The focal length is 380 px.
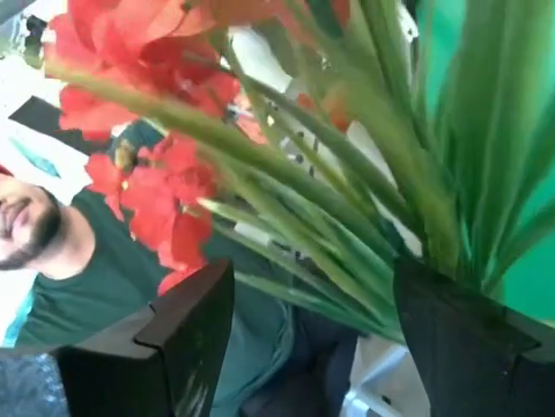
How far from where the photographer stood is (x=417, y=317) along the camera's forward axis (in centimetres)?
9.0

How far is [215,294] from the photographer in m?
0.082

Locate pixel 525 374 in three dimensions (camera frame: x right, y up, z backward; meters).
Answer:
(0.038, -0.025, -0.056)

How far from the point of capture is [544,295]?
0.274 meters

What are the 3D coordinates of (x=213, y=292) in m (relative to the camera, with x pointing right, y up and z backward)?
(-0.014, -0.018, -0.082)

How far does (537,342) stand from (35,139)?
6.768ft

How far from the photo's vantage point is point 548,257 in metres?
0.285

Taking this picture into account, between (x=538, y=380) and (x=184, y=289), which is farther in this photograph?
(x=184, y=289)

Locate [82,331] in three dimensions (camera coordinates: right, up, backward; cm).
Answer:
(-29.1, -18.4, -55.8)

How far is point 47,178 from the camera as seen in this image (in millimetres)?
1697

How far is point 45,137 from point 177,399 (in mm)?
2039

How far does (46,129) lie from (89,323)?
1.550 m

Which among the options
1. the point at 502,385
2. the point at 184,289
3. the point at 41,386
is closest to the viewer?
the point at 41,386

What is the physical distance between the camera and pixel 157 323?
2.60 inches

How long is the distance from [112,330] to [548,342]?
7.3 centimetres

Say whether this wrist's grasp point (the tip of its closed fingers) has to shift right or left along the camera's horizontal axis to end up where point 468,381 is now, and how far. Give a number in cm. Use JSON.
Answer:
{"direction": "right", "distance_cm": 2.5}

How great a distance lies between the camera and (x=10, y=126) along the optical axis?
1.702 meters

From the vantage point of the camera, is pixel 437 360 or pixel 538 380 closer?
pixel 538 380

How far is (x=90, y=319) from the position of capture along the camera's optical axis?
1.861ft

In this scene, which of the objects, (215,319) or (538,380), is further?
(215,319)

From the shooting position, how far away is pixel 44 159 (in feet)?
5.640

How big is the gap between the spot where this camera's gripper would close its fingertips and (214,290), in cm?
3.7

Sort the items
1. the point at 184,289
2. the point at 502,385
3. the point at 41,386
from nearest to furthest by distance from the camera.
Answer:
the point at 41,386
the point at 502,385
the point at 184,289

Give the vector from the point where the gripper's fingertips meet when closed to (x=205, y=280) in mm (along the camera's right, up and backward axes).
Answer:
(-28, 3, 23)
